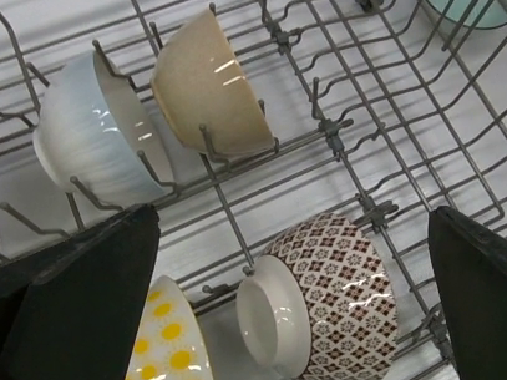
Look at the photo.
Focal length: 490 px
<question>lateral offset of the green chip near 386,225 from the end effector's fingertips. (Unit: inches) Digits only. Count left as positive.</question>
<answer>No green chip visible.</answer>
<question>Say how far the tool tip is from the beige bowl. (Unit: inches) Digits only.</question>
<answer>7.9</answer>
<question>Find the brown-patterned bowl and give the pixel.</question>
<answer>346,303</answer>
